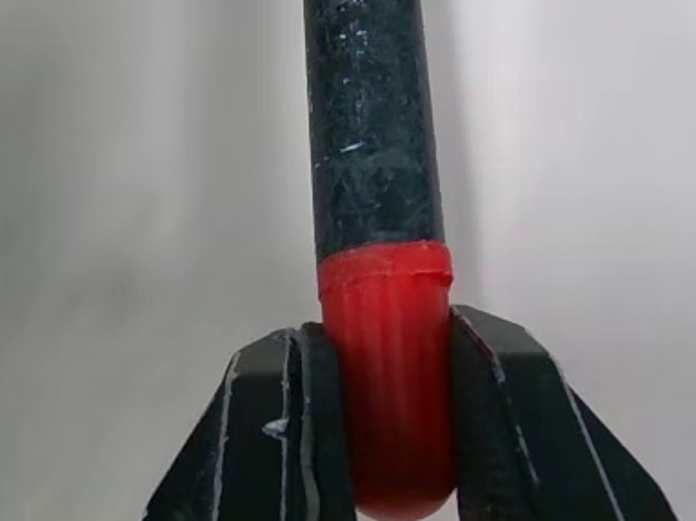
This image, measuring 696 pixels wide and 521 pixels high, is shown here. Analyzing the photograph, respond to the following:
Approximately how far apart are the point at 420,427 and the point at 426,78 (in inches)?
1.92

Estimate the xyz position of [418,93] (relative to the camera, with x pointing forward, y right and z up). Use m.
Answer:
(0.099, 0.010, 0.023)

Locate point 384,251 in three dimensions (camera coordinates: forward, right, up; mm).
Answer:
(90, 5, 1)

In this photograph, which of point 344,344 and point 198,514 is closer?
point 198,514

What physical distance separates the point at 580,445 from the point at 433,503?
0.03 m

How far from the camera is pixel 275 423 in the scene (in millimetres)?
70

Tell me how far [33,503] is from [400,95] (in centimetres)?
9.6

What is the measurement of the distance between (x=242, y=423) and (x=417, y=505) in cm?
2.9

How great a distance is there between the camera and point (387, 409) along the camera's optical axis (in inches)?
3.37

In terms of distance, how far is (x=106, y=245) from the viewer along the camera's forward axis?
0.15 m

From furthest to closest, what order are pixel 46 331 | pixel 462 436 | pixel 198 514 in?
1. pixel 46 331
2. pixel 462 436
3. pixel 198 514

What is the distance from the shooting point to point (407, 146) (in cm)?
9.6

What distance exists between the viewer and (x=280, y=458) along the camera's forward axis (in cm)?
6.6

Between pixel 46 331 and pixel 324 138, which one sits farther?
pixel 46 331

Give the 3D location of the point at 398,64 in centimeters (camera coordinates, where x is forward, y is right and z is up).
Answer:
(9.9, 0.7, 2.7)

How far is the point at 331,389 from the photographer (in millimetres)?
79

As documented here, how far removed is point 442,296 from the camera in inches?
3.61

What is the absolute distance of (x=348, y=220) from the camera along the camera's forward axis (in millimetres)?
93

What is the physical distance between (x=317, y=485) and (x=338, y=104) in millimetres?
53

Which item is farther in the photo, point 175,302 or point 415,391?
point 175,302

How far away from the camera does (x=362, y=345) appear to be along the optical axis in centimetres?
8.8

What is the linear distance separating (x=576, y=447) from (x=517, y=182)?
107 mm

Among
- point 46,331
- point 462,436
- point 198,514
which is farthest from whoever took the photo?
point 46,331
